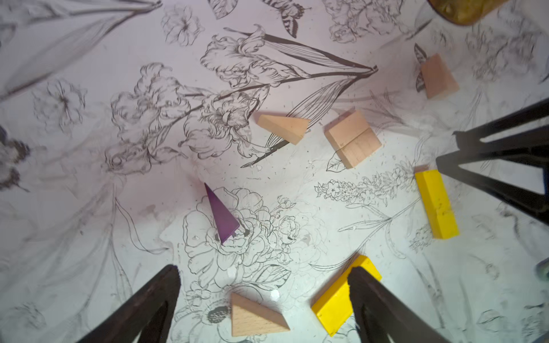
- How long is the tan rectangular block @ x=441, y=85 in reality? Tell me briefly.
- Roughly 6.5 cm at its longest.
